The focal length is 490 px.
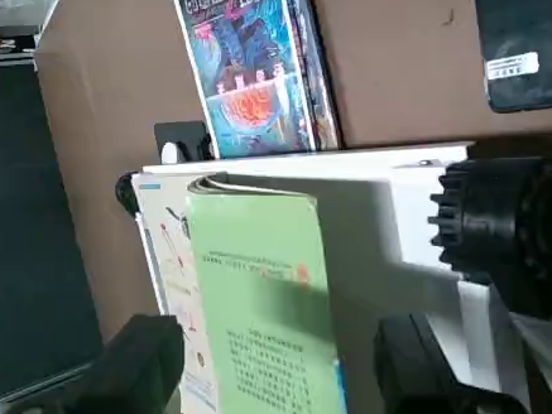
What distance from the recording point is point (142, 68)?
0.796 meters

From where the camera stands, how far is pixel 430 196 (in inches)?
6.11

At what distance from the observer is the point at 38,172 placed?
5.993 ft

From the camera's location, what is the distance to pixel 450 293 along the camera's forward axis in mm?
183

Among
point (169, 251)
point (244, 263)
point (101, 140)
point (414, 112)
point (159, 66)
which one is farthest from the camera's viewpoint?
point (101, 140)

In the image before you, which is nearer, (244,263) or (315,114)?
(244,263)

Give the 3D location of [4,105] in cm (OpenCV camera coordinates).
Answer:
(-96.2, -36.3, 177.5)

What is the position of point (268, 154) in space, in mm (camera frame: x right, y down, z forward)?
(-7, -51, 468)

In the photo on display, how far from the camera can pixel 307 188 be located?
0.808ft

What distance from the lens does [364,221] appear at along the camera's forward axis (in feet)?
0.702

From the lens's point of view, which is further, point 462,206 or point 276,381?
point 276,381

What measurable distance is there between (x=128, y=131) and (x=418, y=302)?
0.848m

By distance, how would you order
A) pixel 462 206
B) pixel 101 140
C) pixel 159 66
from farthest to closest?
pixel 101 140
pixel 159 66
pixel 462 206

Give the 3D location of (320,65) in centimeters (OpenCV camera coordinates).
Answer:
(3.6, -11.5, 38.8)

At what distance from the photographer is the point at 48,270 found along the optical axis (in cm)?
185.2

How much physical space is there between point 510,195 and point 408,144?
21.2cm

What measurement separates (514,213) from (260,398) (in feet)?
0.482

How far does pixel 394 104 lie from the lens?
34.0 cm

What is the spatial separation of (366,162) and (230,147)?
312 mm

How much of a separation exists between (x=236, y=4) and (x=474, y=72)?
0.823 feet

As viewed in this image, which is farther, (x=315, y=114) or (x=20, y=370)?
(x=20, y=370)

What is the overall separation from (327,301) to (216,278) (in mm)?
70

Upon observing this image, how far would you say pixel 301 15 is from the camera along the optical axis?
392 mm
